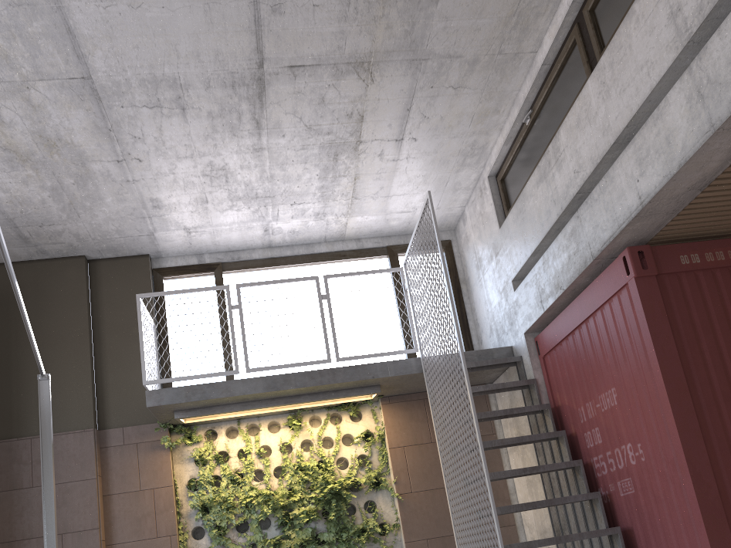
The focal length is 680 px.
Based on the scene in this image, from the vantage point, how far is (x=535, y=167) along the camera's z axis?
6.24 meters

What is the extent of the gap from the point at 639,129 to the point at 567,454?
2.73 metres

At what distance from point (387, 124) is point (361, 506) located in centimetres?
387

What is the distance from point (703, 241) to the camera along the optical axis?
496 cm

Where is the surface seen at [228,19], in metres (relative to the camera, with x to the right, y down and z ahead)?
(-0.96, -1.74, 5.06)

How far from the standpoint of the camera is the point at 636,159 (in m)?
4.51

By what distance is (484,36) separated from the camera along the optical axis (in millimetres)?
5626

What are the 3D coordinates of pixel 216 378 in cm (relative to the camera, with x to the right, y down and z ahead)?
(-166, 116, 747)

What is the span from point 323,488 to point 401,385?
139cm

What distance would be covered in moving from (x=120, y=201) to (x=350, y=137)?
234 centimetres

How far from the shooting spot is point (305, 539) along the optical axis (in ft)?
21.8

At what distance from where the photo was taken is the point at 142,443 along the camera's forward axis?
6926 millimetres

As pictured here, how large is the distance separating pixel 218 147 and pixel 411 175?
203 centimetres

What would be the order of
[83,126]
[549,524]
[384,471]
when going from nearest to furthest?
[83,126]
[549,524]
[384,471]

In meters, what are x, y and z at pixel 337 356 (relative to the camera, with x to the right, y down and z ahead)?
(-0.28, 0.82, 6.65)

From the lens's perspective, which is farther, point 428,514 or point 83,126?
point 428,514

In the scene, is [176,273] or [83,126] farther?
[176,273]

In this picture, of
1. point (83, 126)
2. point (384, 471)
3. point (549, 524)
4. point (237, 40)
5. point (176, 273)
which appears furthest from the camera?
point (176, 273)

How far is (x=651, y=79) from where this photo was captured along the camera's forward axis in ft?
14.1

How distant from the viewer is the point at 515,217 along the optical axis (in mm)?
6598

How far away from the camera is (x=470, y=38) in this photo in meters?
5.62

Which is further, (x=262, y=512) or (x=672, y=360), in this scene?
(x=262, y=512)

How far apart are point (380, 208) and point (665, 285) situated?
12.0 ft
